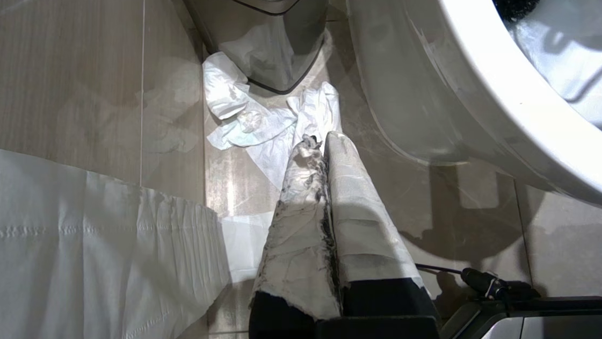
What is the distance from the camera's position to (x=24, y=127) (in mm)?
245

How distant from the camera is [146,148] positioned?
0.442 metres

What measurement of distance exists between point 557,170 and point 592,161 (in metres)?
0.018

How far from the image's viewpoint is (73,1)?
300mm

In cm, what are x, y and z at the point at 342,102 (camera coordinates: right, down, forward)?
(8.3, -13.6, 70.4)

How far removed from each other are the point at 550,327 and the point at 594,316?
5.2 centimetres

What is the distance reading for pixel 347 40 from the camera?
2.431 ft

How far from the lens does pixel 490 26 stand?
9.08 inches

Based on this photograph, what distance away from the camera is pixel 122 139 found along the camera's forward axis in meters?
0.383

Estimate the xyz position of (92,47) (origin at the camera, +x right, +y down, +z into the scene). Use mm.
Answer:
(-204, -119, 326)

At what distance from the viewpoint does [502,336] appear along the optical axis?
40.6 centimetres

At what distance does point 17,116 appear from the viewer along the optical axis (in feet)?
0.782

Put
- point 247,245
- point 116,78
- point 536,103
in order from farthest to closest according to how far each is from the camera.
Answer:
point 247,245 → point 116,78 → point 536,103

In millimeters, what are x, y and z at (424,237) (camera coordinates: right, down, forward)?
(232, 129, 666)

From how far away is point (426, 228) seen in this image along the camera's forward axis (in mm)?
669

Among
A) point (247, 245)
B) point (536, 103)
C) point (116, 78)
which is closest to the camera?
point (536, 103)

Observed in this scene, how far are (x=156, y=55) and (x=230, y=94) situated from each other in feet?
0.452

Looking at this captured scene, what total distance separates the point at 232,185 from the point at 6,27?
40.2 centimetres

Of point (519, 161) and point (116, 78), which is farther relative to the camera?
point (116, 78)

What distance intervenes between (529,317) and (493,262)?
25.9 cm

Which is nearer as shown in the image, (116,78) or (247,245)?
(116,78)

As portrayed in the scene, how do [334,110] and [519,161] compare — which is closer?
[519,161]

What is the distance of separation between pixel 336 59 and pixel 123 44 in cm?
44.8
